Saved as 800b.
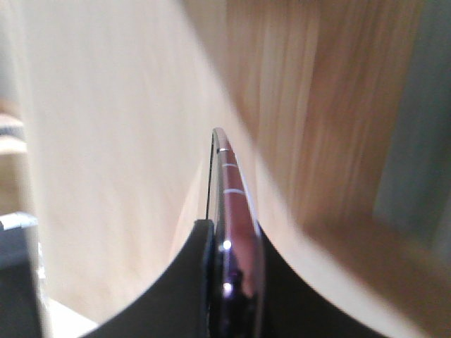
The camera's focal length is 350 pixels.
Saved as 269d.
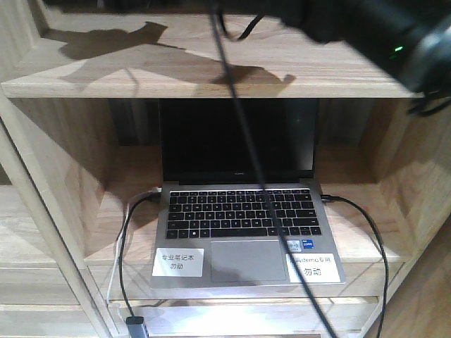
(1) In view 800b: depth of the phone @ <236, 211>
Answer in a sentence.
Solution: It's roughly 9 centimeters from the lens.
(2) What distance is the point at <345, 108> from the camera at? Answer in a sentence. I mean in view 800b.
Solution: Its depth is about 30 centimeters.
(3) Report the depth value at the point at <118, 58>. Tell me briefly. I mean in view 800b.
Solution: About 19 centimeters.
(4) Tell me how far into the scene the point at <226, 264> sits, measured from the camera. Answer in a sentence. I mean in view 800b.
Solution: It's roughly 8 centimeters from the lens.
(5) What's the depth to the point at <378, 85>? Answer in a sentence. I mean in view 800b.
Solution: Its depth is about 32 centimeters.
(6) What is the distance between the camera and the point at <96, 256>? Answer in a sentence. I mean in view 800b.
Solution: Its depth is about 22 centimeters.
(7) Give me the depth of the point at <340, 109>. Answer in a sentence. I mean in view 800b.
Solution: The point at <340, 109> sits about 30 centimeters away.
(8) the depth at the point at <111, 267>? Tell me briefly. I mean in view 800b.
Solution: 23 centimeters.
